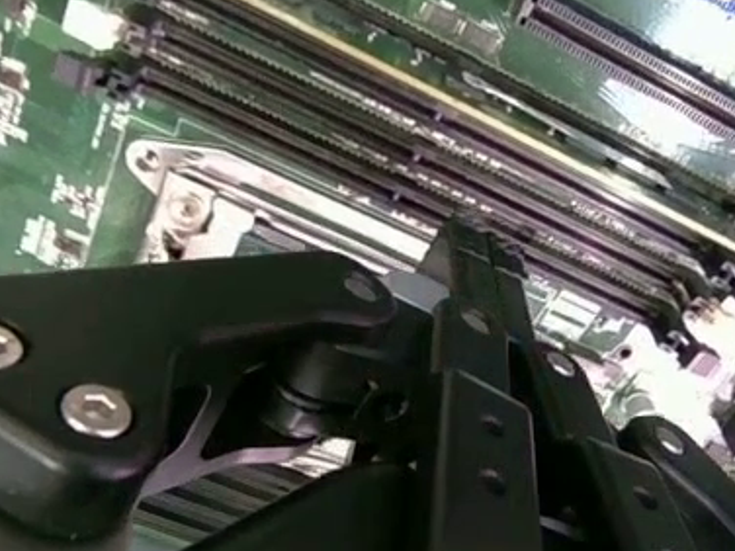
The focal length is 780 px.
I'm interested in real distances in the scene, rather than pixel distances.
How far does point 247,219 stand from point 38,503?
4.52 inches

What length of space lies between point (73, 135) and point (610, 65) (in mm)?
117

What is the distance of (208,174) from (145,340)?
100 millimetres

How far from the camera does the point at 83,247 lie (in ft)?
0.629

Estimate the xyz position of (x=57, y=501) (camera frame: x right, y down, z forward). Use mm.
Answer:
(-27, 20, 68)

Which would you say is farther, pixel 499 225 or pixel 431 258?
pixel 499 225

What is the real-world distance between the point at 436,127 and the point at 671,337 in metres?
0.072

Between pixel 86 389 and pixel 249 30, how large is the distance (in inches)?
4.17

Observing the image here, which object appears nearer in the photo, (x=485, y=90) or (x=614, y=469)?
(x=614, y=469)

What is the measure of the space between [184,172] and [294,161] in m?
0.025

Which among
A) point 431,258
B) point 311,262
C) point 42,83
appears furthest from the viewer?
point 42,83

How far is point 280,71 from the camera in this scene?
0.540 feet

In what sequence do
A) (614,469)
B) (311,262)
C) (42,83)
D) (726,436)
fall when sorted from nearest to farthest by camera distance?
(614,469) → (311,262) → (42,83) → (726,436)

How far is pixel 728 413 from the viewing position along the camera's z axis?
0.665 feet

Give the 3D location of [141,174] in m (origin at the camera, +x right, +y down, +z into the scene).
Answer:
(-0.051, -0.023, 0.180)

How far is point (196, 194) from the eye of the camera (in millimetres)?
177

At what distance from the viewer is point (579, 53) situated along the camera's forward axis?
153 mm

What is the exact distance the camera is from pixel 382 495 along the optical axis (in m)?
0.082

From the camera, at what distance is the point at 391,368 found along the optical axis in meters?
0.109

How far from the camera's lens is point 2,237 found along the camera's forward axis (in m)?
0.192

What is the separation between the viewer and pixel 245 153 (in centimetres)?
17.7

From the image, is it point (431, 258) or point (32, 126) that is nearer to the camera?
point (431, 258)

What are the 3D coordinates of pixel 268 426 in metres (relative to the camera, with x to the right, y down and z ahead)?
(-0.013, 0.021, 0.107)
